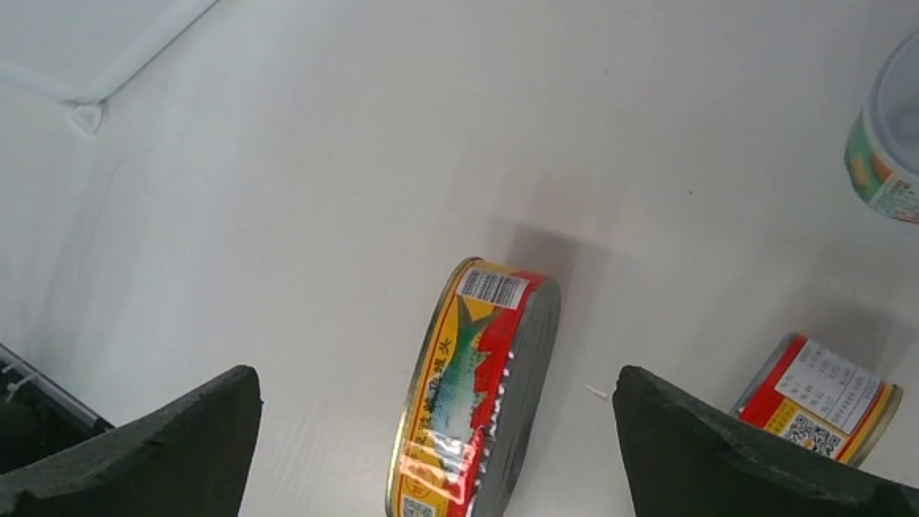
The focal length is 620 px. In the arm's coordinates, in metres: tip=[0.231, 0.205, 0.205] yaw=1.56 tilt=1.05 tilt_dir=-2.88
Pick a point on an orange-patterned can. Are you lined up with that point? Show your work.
Orange-patterned can: pixel (490, 338)
Spot straight below the gripper: (599, 371)
Error right in the image: about -0.036 m
Error up in the image: about 0.016 m
Image right, in the arm's axes = (cos(yaw), sin(yaw)) = (cos(1.56), sin(1.56)) = (0.011, 1.000)
Image up, in the arm's axes = (-sin(yaw), cos(yaw)) = (-1.000, 0.011)
Move = error right * image right + error up * image up = -0.036 * (0.011, 1.000) + 0.016 * (-1.000, 0.011) = (-0.016, -0.036) m
Goal = tip + move = (0.231, 0.205) + (-0.016, -0.036) = (0.215, 0.169) m
Length of the move = sqrt((-0.016)^2 + (-0.036)^2) = 0.039 m
Lined up (within 0.02 m)? 0.039 >= 0.02, so no
